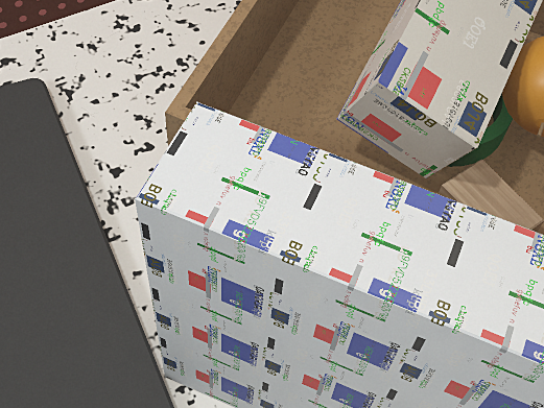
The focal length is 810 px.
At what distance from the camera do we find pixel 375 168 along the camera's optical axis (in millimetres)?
562

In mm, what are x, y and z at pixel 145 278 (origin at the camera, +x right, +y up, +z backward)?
(-79, -46, -512)

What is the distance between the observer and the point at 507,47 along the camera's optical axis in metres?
0.508

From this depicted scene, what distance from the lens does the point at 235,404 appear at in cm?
46.5

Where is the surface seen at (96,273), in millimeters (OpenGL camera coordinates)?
(-106, -42, -498)

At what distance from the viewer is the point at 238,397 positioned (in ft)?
1.483

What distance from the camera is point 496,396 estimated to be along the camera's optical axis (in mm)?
319

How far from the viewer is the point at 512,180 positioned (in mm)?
563

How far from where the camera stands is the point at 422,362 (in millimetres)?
323

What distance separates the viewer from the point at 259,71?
1.977 feet

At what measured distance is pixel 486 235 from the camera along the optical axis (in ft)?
1.021

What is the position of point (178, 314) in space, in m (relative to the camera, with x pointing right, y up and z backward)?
(-0.045, -0.053, -0.390)
